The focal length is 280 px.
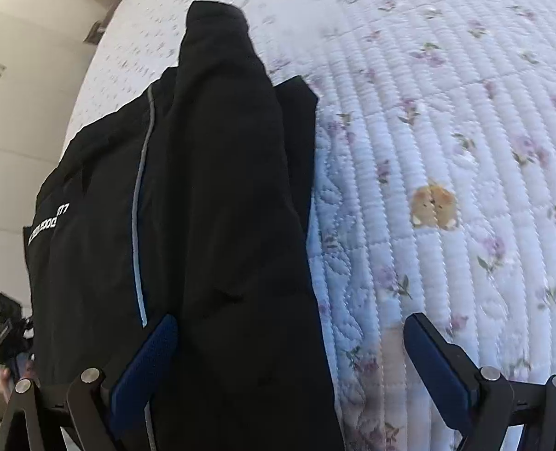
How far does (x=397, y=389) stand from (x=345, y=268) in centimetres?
7.1

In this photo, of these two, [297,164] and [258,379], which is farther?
[297,164]

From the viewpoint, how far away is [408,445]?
3.86 inches

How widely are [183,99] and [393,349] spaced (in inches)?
6.66

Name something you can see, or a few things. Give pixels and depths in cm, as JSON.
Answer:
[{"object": "floral quilted bedspread", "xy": [501, 136], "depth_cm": 10.4}]

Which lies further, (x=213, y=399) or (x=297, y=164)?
(x=297, y=164)

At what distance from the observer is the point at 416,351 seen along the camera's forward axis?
0.097 metres

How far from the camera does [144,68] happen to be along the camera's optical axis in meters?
0.394

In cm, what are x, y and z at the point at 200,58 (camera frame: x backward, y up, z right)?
(-13.7, 9.7, -4.5)

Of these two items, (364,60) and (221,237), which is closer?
(221,237)

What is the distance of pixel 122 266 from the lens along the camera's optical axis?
155 mm

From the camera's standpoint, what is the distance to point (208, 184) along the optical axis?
0.394ft

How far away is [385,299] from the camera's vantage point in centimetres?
12.7

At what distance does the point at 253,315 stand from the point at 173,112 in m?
0.111

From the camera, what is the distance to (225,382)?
0.330ft

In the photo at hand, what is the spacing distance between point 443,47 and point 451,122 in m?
0.060

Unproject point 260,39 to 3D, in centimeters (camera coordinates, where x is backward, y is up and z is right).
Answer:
(-22.7, 18.1, -1.7)

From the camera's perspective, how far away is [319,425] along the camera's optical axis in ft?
0.306
